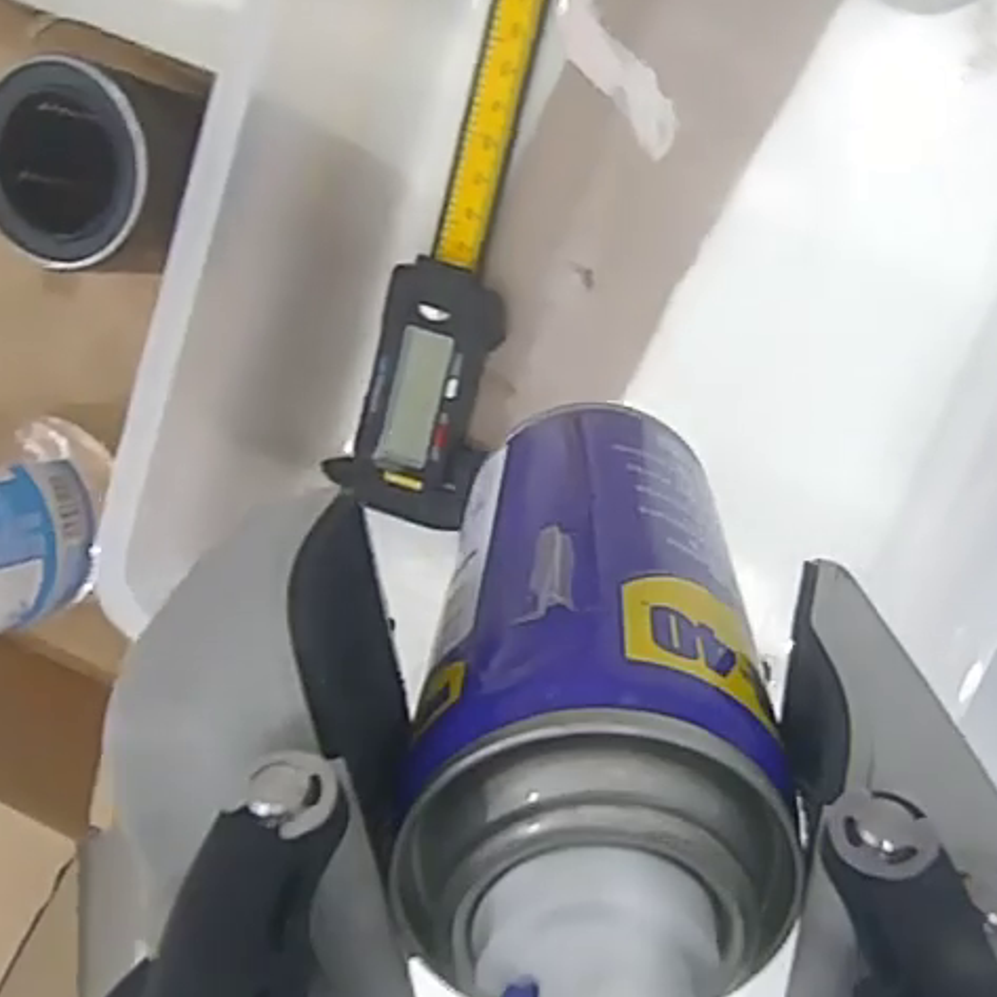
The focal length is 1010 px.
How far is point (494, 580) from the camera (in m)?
0.13
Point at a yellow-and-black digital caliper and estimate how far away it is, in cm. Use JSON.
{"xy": [443, 323], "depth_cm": 29.2}
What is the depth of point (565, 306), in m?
0.30
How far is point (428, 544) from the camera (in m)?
0.33
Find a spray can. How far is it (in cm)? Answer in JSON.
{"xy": [593, 863], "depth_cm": 10.0}
